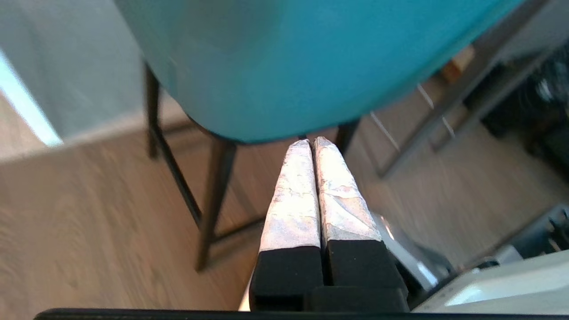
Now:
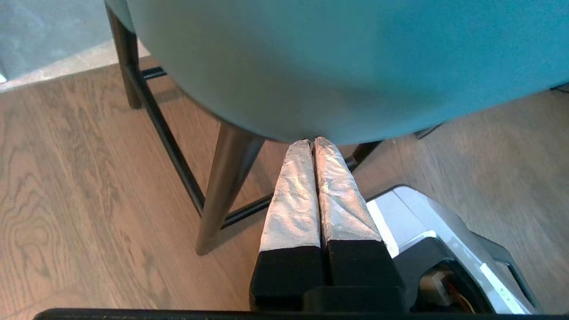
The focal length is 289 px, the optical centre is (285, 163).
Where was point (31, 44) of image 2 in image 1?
[80, 115]
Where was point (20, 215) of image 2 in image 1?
[60, 239]
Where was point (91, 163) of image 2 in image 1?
[116, 200]
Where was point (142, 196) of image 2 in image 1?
[154, 225]
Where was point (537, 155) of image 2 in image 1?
[489, 193]
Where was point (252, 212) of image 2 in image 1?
[241, 234]
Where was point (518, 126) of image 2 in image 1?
[470, 169]
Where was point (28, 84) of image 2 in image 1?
[76, 143]
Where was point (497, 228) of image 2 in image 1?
[459, 255]
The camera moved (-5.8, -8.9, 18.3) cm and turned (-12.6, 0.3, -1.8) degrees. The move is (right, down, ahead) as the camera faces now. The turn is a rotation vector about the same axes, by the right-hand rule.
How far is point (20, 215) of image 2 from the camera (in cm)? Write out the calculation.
In image 1: (60, 239)
Lens distortion: small
Without the rotation = (60, 239) rotated by (12.6, -0.3, 1.8) degrees = (63, 167)
Parallax in y = 167 − 215 = -48 px
Pixels from centre = 167 − 163 = 4 px
Depth = (focal length × move down − pixels from centre × move ahead) / parallax = (289 × (-8.9) − 4 × 18.3) / (-48) = (-2572.1 − 73.2) / (-48) = -2645.3 / (-48) = 55.1 cm
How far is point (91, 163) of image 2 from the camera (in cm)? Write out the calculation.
In image 1: (116, 200)
Lens distortion: small
Without the rotation = (116, 200) rotated by (12.6, -0.3, 1.8) degrees = (114, 131)
Parallax in y = 131 − 163 = -32 px
Pixels from centre = 131 − 163 = -32 px
Depth = (focal length × move down − pixels from centre × move ahead) / parallax = (289 × (-8.9) − (-32) × 18.3) / (-32) = (-2572.1 − (-585.6)) / (-32) = -1986.5 / (-32) = 62.1 cm
